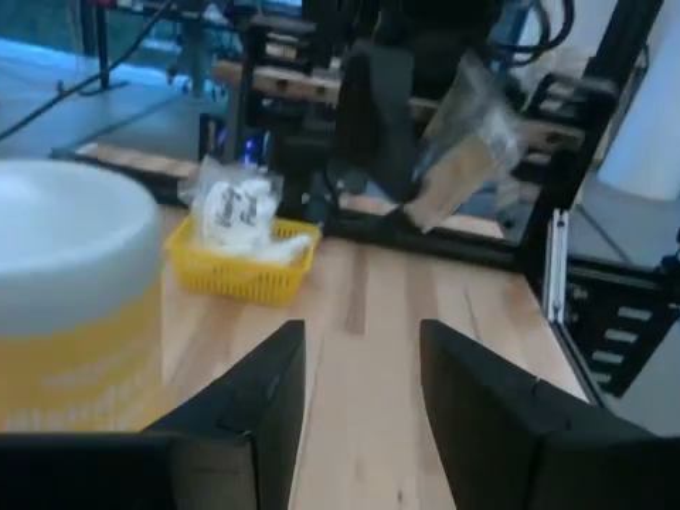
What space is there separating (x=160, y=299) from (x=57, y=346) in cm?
5.6

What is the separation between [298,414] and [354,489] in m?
0.28

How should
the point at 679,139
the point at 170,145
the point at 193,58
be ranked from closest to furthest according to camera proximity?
the point at 170,145 < the point at 679,139 < the point at 193,58

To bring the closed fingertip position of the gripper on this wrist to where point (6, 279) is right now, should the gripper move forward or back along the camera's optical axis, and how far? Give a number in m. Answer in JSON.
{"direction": "forward", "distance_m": 0.037}

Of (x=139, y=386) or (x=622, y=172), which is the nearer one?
(x=139, y=386)

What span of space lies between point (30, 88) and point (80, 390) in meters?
4.66

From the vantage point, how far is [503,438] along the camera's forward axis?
67mm

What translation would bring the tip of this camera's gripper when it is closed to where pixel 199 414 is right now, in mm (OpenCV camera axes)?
(-26, 1, -49)

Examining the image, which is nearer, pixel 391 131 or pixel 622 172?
pixel 391 131

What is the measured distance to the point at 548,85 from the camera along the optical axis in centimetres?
22.8

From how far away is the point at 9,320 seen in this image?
0.15 m

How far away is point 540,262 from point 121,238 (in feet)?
1.97

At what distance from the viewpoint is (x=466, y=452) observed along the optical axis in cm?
7.9

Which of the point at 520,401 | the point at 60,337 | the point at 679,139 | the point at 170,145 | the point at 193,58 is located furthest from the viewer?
the point at 193,58

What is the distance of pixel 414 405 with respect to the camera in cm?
41.4

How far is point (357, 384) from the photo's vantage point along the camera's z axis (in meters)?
0.42

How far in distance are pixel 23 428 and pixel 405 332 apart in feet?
1.27

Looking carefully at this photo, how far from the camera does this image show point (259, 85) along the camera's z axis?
23.4cm

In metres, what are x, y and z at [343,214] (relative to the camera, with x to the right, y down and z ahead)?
(0.005, -0.061, 0.702)

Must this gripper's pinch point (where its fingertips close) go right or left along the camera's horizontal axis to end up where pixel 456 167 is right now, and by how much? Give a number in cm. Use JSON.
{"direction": "right", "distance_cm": 4.0}

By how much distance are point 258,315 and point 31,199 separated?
32.1 cm

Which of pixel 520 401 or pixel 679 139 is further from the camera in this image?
pixel 679 139

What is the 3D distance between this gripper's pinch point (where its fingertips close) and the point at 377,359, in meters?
0.36

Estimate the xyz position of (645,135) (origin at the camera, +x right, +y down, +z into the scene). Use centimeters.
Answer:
(244.5, -95.9, 371.7)

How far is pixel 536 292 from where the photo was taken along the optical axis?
0.64 meters

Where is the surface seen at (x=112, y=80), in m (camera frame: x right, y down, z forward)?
(-2.244, -1.726, 4.445)

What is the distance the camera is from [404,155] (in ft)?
0.63
